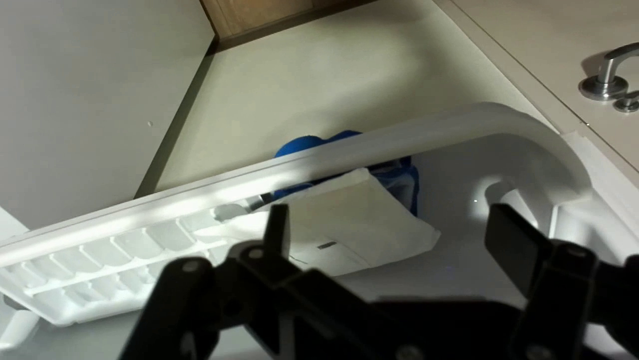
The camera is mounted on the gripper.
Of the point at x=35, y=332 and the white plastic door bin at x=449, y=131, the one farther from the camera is the point at x=35, y=332.
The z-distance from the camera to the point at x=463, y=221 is 33.9 centimetres.
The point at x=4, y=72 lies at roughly 51.8 centimetres from the camera.
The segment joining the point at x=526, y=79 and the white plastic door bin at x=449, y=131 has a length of 65.0 centimetres.
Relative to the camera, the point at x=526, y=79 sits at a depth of 77.1 centimetres.
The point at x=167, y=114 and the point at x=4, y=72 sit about 41.9 centimetres from each other.
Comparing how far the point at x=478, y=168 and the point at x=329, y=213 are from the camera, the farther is the point at x=478, y=168.
